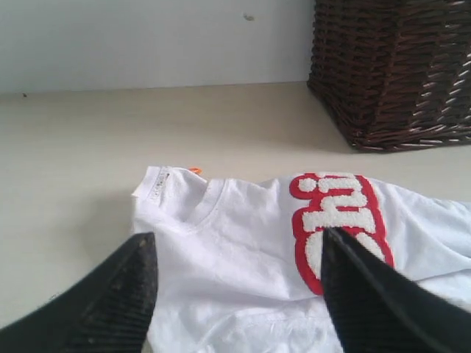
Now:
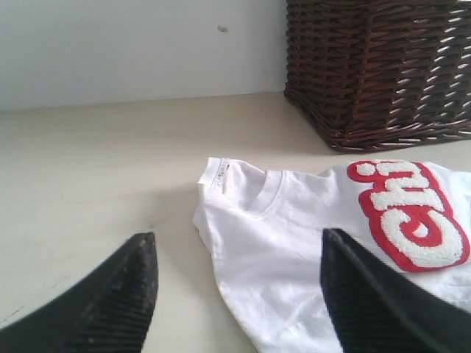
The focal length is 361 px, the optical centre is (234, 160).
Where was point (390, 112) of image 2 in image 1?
[413, 114]
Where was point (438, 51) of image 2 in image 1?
[467, 55]
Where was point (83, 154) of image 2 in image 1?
[111, 141]
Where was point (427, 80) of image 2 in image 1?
[454, 84]
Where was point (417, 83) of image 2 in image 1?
[443, 87]
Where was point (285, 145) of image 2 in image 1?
[305, 140]
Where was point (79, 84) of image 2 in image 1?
[106, 70]
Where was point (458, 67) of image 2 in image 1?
out of view
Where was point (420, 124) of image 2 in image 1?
[443, 126]
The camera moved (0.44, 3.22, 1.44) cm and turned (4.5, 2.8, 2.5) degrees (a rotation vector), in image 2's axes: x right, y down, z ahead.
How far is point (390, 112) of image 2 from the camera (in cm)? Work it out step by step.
In image 1: (413, 114)
Lens distortion: small
Without the rotation = (413, 114) rotated by (-4.5, -2.8, -2.5) degrees = (389, 136)
Disparity in y = 136 - 112 = 24 px
Pixels from centre = 136 - 160 = -24 px
Depth = (focal length × move down - pixels from centre × move ahead) / disparity = (361 × 3.22 - (-24) × 1.44) / 24 = (1162.42 - (-34.56)) / 24 = 1196.98 / 24 = 49.9 cm
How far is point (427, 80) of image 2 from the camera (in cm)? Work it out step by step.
In image 1: (454, 84)
Lens distortion: small
Without the rotation = (454, 84) rotated by (-4.5, -2.8, -2.5) degrees = (425, 106)
Disparity in y = 106 - 80 = 26 px
Pixels from centre = 106 - 160 = -54 px
Depth = (focal length × move down - pixels from centre × move ahead) / disparity = (361 × 3.22 - (-54) × 1.44) / 26 = (1162.42 - (-77.76)) / 26 = 1240.18 / 26 = 47.7 cm
